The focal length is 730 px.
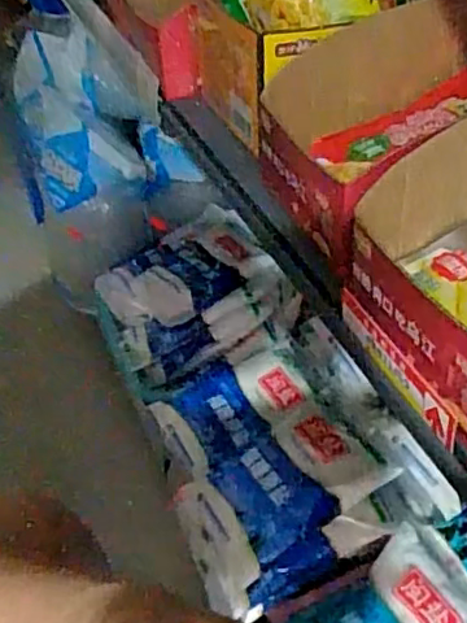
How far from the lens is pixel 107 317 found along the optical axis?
2.652ft

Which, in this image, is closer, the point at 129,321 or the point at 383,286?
the point at 383,286

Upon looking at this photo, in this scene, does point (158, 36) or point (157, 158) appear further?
point (157, 158)

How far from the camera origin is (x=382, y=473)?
0.56 m

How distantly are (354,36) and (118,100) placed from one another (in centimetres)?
46.5

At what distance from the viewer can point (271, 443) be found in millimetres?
614

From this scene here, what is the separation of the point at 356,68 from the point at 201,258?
1.304 ft

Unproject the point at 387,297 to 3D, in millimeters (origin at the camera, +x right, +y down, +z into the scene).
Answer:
(67, -6, 311)

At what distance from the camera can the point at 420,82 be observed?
17.48 inches

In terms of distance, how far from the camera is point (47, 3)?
3.168ft

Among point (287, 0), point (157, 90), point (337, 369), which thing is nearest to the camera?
point (287, 0)

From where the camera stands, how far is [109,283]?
2.607 ft

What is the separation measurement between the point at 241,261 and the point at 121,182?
15.8cm

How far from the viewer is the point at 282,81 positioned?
0.43 meters

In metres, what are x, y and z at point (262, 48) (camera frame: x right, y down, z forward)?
(0.017, -0.151, 0.412)

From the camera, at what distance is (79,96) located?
0.86 meters

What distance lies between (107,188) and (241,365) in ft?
0.81

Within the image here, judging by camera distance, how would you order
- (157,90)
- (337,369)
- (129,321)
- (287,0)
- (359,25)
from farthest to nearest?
(129,321), (337,369), (157,90), (287,0), (359,25)

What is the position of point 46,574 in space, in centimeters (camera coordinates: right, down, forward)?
(-6.6, 9.4, 27.3)

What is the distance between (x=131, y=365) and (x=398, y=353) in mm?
516

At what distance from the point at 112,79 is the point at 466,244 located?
0.58 meters

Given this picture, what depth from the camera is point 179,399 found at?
71.9cm

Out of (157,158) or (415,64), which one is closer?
(415,64)
